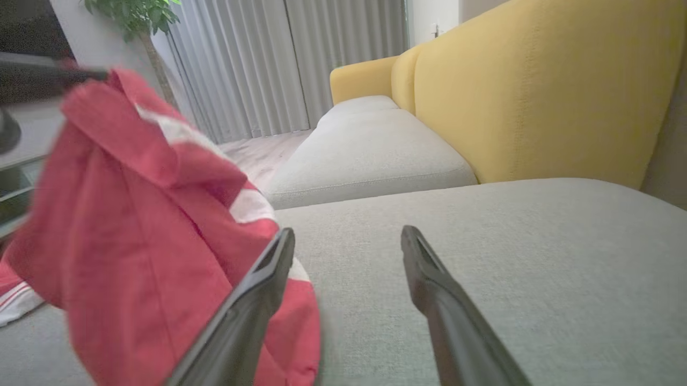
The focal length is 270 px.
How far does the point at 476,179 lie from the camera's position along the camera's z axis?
0.680 metres

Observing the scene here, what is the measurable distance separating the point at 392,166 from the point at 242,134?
381.3 centimetres

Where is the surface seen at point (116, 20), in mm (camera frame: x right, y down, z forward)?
(-2376, -2026, 2612)

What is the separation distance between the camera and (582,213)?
314mm

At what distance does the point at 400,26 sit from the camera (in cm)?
320.0

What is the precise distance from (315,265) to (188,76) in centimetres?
438.3

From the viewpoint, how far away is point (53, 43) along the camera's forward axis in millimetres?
2001

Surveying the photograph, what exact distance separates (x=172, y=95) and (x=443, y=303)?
4006 mm

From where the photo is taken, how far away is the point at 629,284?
212 mm

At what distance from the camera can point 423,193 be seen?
1.437ft

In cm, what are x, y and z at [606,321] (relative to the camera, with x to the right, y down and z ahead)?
(19.5, 8.0, 18.8)

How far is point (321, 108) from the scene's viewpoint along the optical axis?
12.134 ft

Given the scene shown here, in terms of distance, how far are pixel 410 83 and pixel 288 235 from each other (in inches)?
67.42

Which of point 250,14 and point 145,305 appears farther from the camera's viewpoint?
point 250,14

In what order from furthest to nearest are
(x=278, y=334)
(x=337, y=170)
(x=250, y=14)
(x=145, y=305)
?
(x=250, y=14), (x=337, y=170), (x=278, y=334), (x=145, y=305)

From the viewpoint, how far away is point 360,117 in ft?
4.483

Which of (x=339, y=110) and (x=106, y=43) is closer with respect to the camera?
(x=339, y=110)

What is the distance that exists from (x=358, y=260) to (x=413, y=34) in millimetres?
3314

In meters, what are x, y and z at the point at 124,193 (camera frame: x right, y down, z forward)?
(-0.138, -0.013, 0.163)

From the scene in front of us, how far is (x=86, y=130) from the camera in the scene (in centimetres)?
15.4

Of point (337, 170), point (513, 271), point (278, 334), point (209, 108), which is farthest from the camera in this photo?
point (209, 108)

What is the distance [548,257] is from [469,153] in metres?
0.520

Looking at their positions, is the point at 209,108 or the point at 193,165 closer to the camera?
the point at 193,165
